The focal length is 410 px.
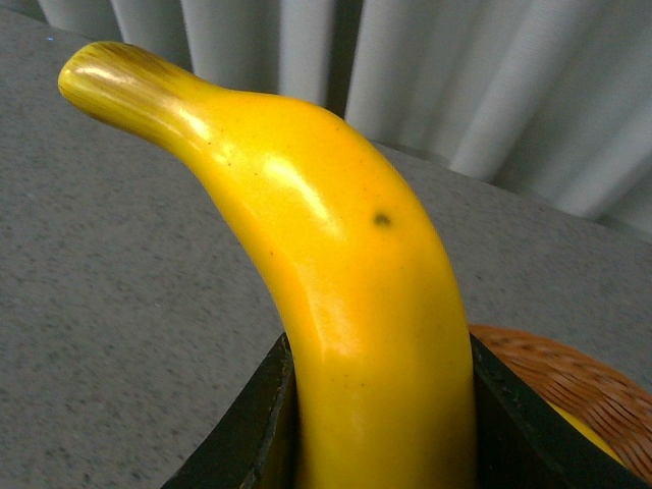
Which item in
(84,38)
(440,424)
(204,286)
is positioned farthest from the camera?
(84,38)

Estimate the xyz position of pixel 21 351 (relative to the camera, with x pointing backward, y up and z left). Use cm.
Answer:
(-25.9, -6.6, 19.7)

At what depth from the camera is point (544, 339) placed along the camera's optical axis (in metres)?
0.222

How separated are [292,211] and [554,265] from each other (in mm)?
333

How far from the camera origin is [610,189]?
0.361 metres

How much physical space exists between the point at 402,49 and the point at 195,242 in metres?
0.237

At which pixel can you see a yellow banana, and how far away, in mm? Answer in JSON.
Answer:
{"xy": [346, 296], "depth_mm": 70}

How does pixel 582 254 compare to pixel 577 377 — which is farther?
pixel 582 254

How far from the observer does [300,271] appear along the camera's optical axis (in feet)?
0.242

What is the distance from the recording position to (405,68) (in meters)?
0.363

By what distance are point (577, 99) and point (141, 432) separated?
1.352 feet

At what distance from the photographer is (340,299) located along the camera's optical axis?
2.78 inches

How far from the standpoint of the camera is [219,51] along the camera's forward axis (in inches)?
16.31

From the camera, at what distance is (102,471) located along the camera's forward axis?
0.227 metres

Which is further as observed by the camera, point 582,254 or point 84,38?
point 84,38

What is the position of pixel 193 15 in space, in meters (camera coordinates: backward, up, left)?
(-0.384, 0.223, 0.128)

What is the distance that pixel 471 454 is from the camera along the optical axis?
7.8cm

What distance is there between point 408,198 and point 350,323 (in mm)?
27
